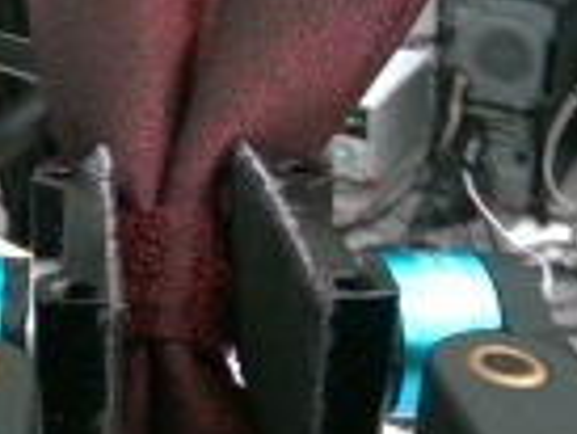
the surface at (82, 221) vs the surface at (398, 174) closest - the surface at (82, 221)
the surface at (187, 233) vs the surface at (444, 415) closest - the surface at (444, 415)
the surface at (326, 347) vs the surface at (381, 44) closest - the surface at (326, 347)
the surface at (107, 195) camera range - 3.6 in
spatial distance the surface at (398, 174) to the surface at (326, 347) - 61.0 in
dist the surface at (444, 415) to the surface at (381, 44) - 1.9 in
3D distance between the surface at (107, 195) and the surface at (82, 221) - 0.3 in
